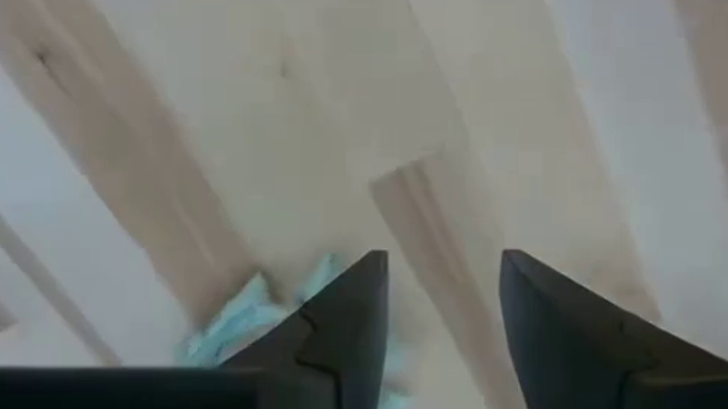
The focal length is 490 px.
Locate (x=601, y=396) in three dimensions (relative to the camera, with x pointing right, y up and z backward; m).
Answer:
(0.031, -0.025, -0.063)

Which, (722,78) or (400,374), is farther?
(400,374)

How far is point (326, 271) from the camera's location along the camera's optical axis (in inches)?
7.99

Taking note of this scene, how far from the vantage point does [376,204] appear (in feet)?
0.64

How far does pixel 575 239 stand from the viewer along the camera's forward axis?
0.659ft

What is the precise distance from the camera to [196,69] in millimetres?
175

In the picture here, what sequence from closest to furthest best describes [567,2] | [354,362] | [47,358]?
[354,362] → [567,2] → [47,358]

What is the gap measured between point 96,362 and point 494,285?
17.1cm

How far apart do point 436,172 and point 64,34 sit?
139 mm

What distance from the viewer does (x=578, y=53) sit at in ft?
0.57

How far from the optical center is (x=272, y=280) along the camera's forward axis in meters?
0.20

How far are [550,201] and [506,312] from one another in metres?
0.11

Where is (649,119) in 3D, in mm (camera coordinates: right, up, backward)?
(112, 33, -183)

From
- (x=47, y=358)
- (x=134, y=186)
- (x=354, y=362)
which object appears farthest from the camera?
(x=47, y=358)

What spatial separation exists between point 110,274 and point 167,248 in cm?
2.6

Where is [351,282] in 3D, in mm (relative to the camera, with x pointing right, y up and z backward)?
(-2, -14, -88)

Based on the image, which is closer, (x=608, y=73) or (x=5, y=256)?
(x=608, y=73)

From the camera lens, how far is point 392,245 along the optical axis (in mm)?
200

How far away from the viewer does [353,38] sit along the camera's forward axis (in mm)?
172

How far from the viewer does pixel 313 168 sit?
188 mm

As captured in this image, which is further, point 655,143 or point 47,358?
point 47,358

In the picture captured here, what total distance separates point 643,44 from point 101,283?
9.01 inches

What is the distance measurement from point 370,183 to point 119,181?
93mm
